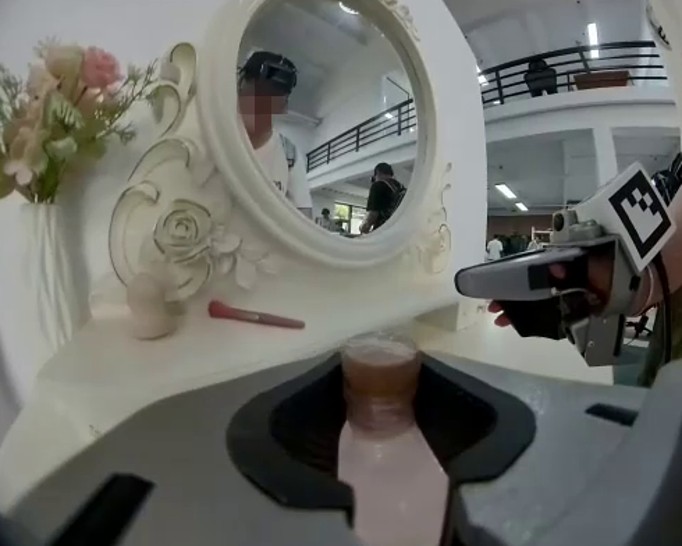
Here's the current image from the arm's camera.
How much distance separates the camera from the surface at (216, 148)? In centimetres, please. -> Approximately 20.5 centimetres.
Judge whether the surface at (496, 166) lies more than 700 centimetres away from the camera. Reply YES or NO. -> NO.
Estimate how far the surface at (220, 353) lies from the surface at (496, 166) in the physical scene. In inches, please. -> Approximately 202.1 inches.
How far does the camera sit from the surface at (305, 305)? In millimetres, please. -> Approximately 320 millimetres.
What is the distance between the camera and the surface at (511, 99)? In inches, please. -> Approximately 78.1 inches.
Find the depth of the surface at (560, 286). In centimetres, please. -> Approximately 10.6 centimetres.
